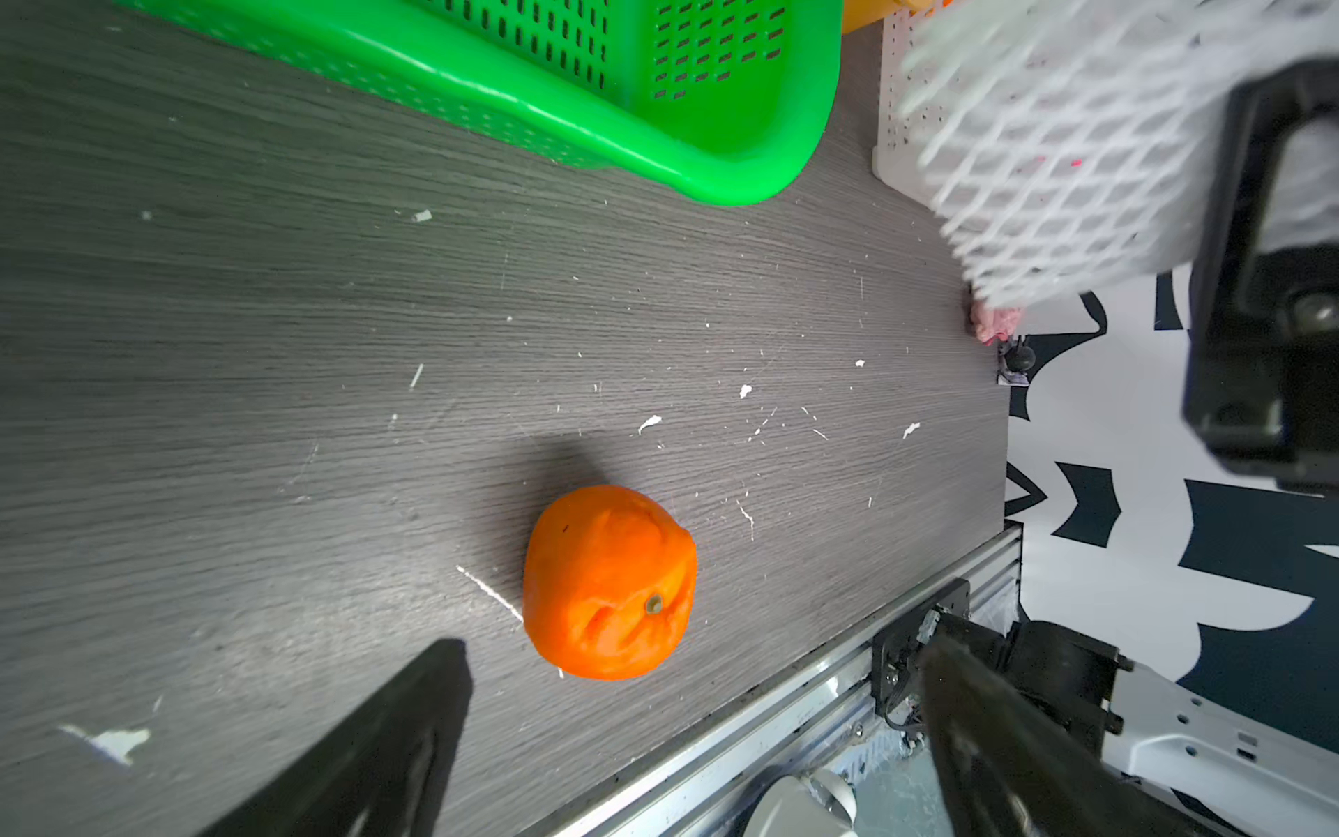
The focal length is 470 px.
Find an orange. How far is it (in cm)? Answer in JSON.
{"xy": [611, 556], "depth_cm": 17.4}
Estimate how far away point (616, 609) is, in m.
0.171
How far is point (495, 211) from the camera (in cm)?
19.4
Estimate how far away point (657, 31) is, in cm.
21.8
